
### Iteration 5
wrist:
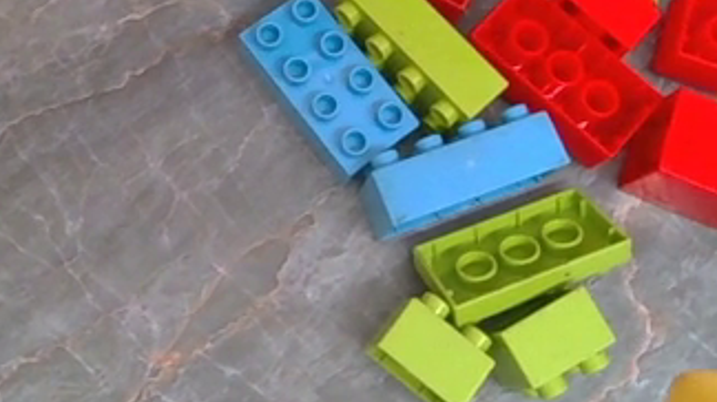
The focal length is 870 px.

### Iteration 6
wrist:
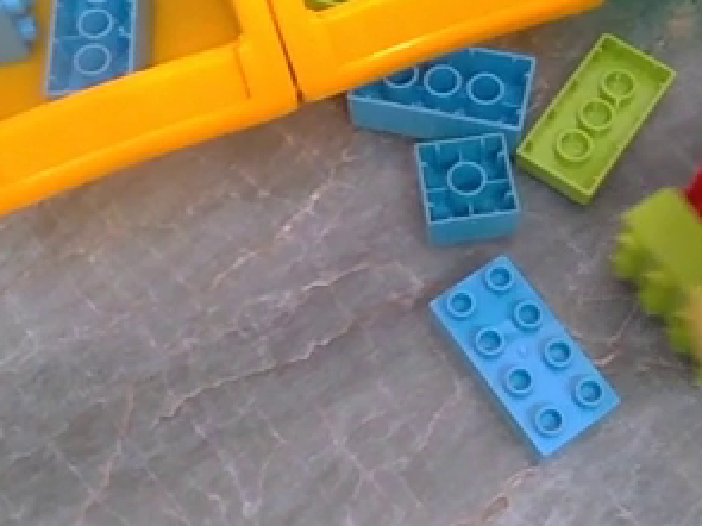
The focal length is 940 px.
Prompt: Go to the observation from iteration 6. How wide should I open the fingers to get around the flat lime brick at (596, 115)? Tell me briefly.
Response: I'd estimate 0.032 m.

